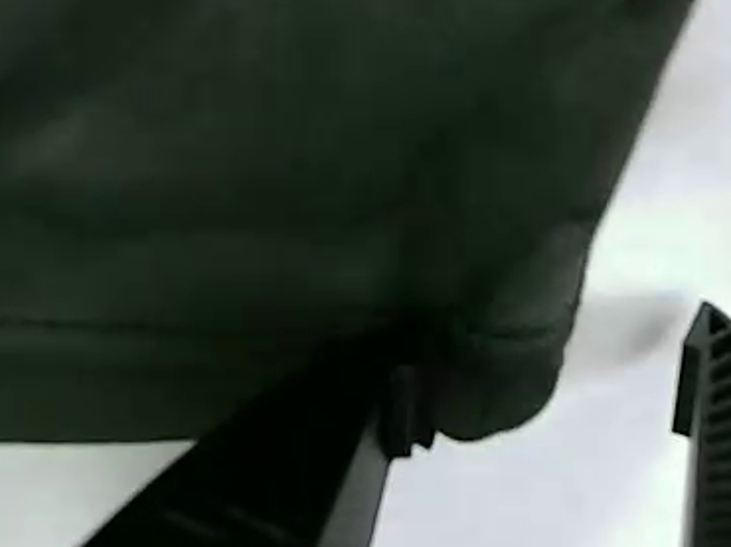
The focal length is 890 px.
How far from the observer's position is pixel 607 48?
9.2 cm

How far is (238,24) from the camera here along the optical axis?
0.09 m

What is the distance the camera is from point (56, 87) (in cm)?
9.1

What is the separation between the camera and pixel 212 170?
0.10 metres

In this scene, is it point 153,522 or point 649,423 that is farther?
point 649,423

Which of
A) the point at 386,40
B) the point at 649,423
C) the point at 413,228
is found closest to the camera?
the point at 386,40

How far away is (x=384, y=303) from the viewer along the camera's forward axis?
0.384 ft

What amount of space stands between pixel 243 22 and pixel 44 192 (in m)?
0.03

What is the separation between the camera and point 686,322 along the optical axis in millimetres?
124

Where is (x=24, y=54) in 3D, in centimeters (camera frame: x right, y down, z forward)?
(-3.3, -2.1, 8.9)

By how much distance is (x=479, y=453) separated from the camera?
13.7cm

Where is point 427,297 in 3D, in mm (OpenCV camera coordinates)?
(8, 3, 116)

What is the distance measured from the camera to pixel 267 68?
0.298 ft

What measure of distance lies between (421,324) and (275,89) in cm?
4.1

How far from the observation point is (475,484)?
0.14 metres

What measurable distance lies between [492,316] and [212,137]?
0.04 m

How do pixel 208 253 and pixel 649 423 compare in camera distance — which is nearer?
pixel 208 253

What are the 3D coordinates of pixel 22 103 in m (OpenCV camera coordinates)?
(-0.034, -0.017, 0.093)

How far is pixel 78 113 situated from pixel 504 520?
0.309 feet

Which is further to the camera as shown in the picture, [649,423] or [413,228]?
[649,423]

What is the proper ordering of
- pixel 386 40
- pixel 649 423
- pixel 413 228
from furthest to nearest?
1. pixel 649 423
2. pixel 413 228
3. pixel 386 40

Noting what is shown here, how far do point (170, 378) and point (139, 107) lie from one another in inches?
1.57
